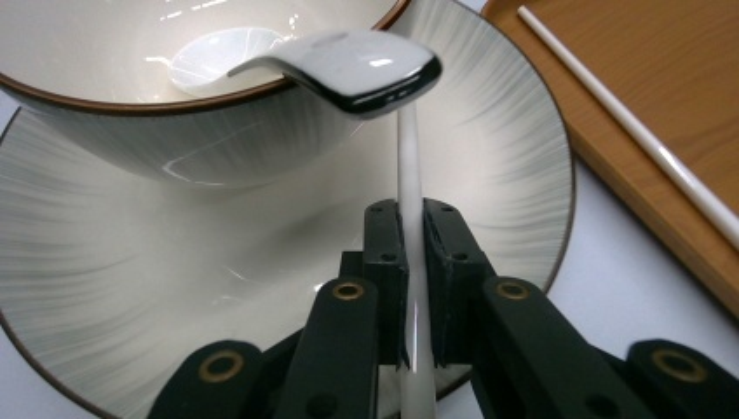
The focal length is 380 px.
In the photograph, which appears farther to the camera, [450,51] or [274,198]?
[450,51]

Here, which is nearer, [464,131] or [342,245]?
[342,245]

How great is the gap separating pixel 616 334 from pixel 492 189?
0.201ft

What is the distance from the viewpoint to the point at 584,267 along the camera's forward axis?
133 millimetres

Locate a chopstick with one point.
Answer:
[406, 187]

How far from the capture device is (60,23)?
10.6cm

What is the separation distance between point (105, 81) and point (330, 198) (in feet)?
0.255

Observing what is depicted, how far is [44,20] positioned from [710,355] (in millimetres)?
220

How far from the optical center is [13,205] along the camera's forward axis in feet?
0.365

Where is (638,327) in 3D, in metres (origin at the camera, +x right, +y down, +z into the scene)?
(0.088, 0.038, 0.123)

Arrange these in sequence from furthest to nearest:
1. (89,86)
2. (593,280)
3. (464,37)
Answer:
1. (464,37)
2. (593,280)
3. (89,86)

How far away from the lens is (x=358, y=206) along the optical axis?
0.135m

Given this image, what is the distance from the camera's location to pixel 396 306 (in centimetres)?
7.6

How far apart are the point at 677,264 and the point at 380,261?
12.2 centimetres

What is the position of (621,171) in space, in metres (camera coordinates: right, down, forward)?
(0.090, -0.014, 0.135)

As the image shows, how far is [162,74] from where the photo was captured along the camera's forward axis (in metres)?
0.127

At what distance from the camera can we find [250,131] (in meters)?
0.078

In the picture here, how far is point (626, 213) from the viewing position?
14.3cm
